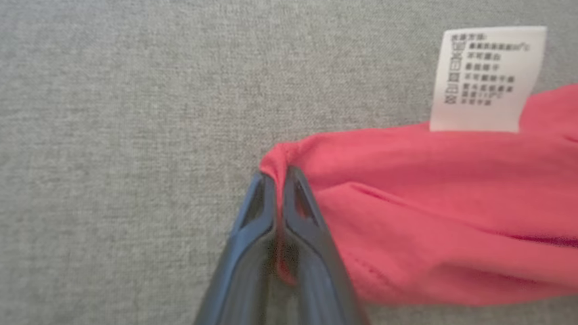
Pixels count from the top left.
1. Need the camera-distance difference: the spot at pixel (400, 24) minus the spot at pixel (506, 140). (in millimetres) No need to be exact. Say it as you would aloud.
Thirty-six millimetres
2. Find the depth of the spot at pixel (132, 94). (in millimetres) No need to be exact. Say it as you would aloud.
One hundred four millimetres
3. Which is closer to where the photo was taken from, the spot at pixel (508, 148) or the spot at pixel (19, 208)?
The spot at pixel (19, 208)
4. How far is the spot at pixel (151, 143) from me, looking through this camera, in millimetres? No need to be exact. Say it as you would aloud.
Ninety-eight millimetres
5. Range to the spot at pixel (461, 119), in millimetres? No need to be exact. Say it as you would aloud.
One hundred six millimetres
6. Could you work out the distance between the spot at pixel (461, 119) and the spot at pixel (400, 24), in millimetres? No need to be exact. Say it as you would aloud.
Sixty millimetres
